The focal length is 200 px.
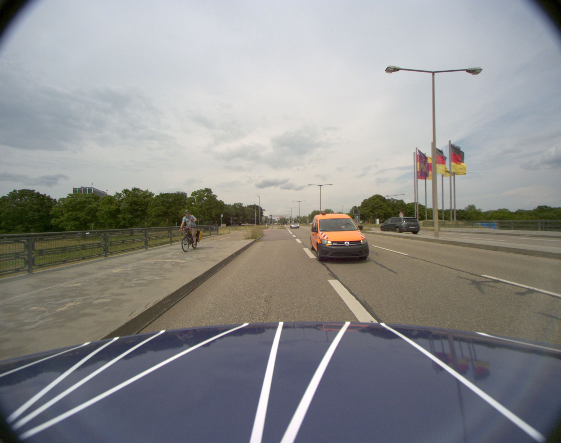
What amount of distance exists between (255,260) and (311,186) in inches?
1593

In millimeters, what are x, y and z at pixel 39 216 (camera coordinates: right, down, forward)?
(-60880, -1820, 49431)

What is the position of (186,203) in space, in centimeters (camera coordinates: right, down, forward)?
(-2505, -520, 5157)

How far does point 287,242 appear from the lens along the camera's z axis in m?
17.7

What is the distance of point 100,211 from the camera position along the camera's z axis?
51.3 metres

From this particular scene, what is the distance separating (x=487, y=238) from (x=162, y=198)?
59068 mm

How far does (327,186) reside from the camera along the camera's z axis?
4679 centimetres

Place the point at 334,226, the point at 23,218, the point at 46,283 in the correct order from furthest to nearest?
the point at 23,218 > the point at 334,226 > the point at 46,283

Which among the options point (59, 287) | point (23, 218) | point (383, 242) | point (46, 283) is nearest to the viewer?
point (59, 287)

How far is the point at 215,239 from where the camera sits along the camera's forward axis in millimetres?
16639

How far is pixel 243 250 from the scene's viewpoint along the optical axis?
10.7m

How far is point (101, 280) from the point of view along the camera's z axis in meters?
5.18

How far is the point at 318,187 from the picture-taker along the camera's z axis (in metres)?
46.8

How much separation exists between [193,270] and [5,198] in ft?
250

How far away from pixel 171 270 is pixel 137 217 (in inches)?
2354

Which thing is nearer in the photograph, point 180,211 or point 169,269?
point 169,269

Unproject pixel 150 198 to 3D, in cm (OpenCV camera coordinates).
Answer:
(-3621, -707, 5453)

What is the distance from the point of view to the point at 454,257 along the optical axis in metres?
8.22

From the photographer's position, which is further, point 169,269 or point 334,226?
point 334,226

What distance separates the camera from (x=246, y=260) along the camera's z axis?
8618 millimetres

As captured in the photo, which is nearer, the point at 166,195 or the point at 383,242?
the point at 383,242

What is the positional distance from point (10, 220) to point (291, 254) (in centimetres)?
8375

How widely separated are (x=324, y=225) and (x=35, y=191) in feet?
266
